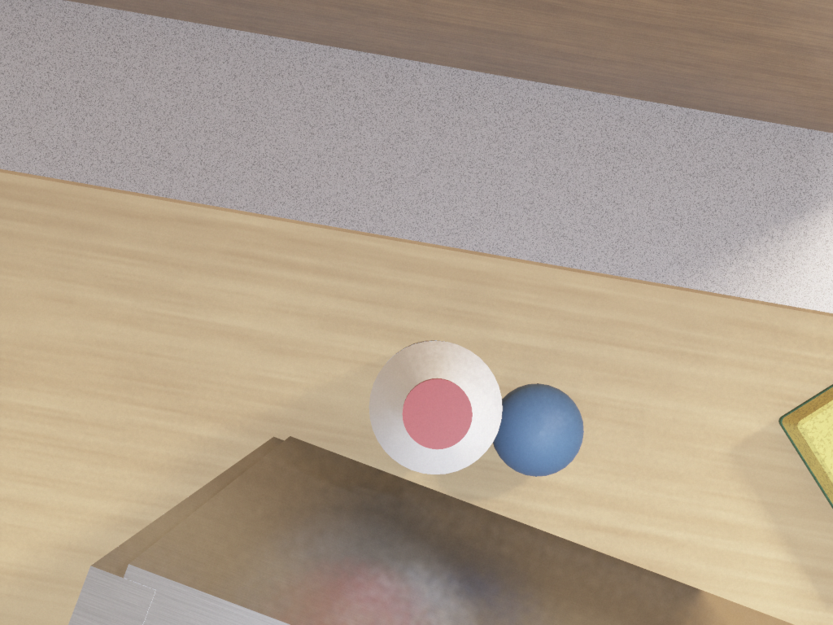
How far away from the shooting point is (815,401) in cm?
68.7

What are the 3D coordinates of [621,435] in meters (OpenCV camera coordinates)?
(0.114, 0.068, 0.703)

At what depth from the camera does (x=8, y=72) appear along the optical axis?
1.491m

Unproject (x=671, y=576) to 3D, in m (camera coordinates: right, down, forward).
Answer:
(0.141, 0.146, 0.701)

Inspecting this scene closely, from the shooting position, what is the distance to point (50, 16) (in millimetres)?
1493

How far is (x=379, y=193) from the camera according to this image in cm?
148.9

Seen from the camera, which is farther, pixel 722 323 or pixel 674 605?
pixel 722 323

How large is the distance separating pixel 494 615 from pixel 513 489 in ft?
0.957

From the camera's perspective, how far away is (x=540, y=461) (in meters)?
0.658

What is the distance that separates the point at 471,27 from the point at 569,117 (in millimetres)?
245

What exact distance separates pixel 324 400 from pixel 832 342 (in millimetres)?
285

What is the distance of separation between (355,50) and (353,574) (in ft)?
3.829

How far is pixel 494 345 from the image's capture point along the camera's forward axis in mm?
704

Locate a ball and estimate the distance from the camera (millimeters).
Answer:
[538,430], 653 millimeters

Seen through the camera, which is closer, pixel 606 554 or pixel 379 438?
pixel 379 438

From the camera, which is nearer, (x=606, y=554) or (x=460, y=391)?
(x=460, y=391)

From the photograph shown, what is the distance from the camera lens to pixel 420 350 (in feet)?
1.917

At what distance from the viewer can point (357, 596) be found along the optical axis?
1.197 feet
